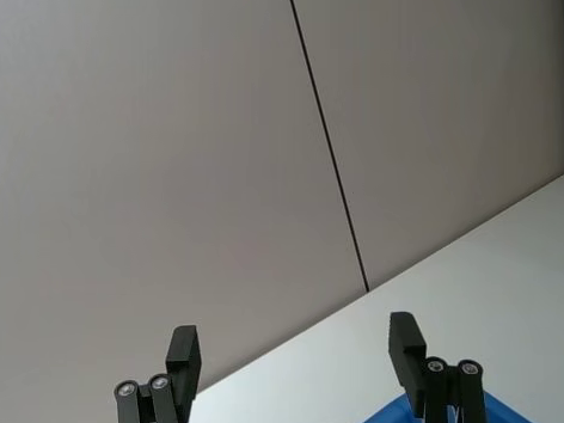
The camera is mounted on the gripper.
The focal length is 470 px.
The point at (393,172) or the point at (179,224): which one is nearer the camera? Answer: I'd say the point at (179,224).
between the point at (127,195) and the point at (460,148) which is further from camera Answer: I think the point at (460,148).
From the camera's point of view, is the point at (115,233) more than 82 cm away? Answer: nope
Between the point at (368,318) and the point at (7,89), what's closest to the camera? Answer: The nearer one is the point at (7,89).
Roughly how far is the point at (7,89) from the point at (127,195) in the actual scene? Answer: 14.1 cm or so.
